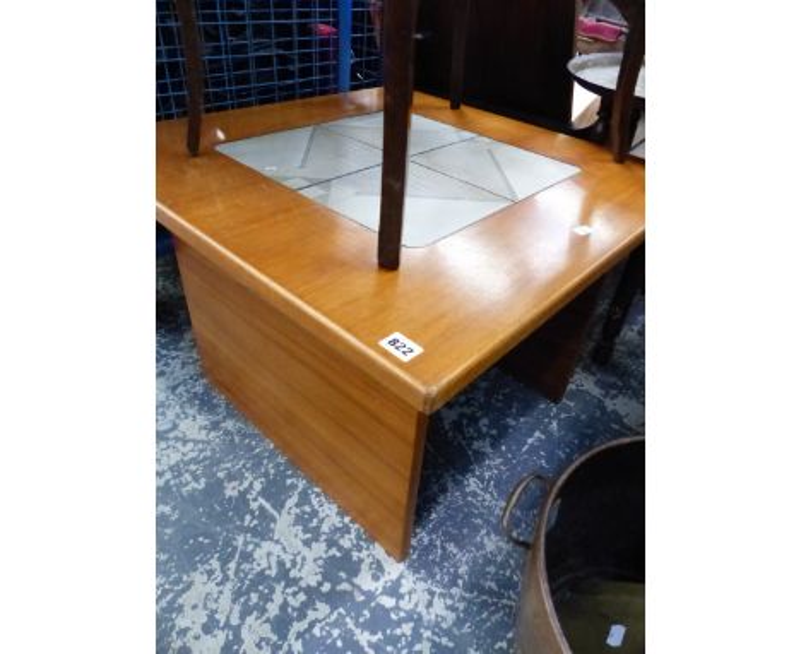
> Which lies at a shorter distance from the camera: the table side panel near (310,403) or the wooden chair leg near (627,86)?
table side panel
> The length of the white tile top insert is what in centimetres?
56.9
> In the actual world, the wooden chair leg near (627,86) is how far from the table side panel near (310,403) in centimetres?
71.2
